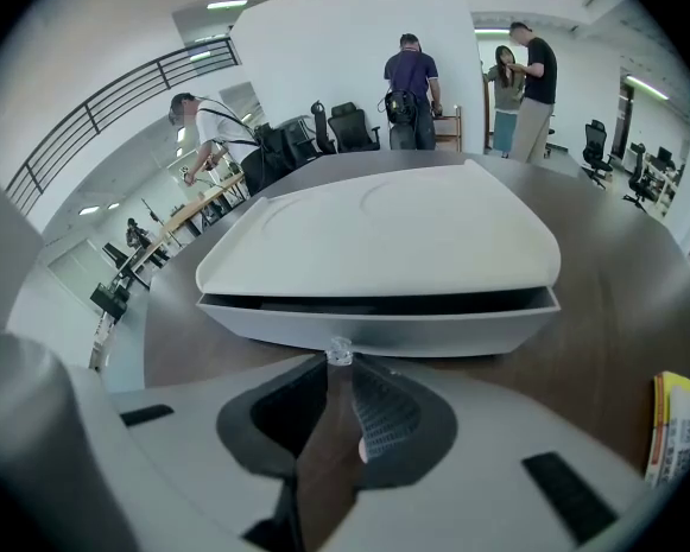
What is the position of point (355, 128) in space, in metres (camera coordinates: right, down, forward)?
(0.160, -2.030, 2.054)

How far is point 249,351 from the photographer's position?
0.166 m

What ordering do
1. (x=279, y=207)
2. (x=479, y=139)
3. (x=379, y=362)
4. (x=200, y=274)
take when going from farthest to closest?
(x=479, y=139) > (x=279, y=207) > (x=200, y=274) > (x=379, y=362)

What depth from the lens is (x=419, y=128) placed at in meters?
1.282

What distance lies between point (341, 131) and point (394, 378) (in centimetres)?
289.3

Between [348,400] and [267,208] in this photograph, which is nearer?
[348,400]

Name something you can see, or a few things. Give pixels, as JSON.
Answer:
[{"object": "drawer", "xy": [435, 328]}, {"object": "small clear knob", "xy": [339, 351]}]

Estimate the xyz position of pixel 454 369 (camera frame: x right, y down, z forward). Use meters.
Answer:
(0.088, 0.076, 0.124)

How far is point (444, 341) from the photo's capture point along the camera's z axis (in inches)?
3.50

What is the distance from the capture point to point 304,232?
144 millimetres

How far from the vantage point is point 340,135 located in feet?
7.000

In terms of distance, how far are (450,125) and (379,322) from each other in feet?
7.941

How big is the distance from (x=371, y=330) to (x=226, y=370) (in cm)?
16.3

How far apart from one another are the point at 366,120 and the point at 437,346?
2924 millimetres

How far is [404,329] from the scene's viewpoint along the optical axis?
0.335 ft

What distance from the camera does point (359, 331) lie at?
112 mm

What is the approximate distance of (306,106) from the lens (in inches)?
87.09

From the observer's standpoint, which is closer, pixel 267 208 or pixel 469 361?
pixel 469 361
